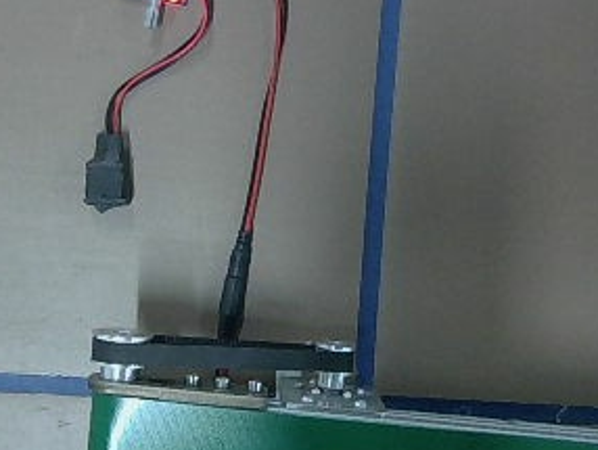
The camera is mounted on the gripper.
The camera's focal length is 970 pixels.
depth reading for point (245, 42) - 501 mm
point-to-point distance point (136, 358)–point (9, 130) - 146 mm
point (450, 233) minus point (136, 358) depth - 73 mm
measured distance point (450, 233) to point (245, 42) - 144 mm
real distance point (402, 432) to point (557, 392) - 121 mm
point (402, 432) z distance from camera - 434 mm
